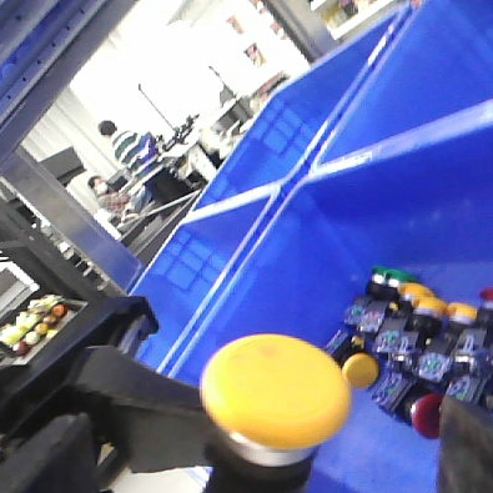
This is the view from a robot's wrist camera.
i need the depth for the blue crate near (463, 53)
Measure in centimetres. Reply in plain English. 77.5 centimetres, roughly.
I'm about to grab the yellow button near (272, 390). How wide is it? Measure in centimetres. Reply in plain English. Somewhere near 3.9 centimetres.
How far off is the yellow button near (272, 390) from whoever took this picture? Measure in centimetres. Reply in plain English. Somewhere near 15.6 centimetres.
